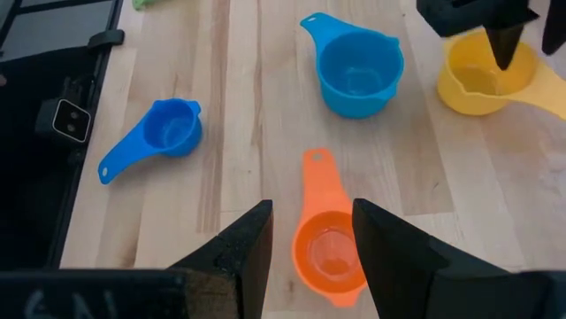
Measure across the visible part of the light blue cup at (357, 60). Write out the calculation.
True size ~ 10.1 cm
Endpoints: (346, 22), (374, 114)
Size in pixels = sqrt((374 - 346)**2 + (114 - 22)**2) = 96 px
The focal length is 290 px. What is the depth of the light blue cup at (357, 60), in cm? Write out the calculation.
Distance from the camera = focal length * true size / size in pixels = 290 * 10.1 / 96 = 30.5 cm
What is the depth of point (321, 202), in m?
0.25
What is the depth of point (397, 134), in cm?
30.7
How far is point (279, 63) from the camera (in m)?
0.37
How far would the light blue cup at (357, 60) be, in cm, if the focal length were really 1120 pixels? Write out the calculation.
Distance from the camera = focal length * true size / size in pixels = 1120 * 10.1 / 96 = 117.8 cm
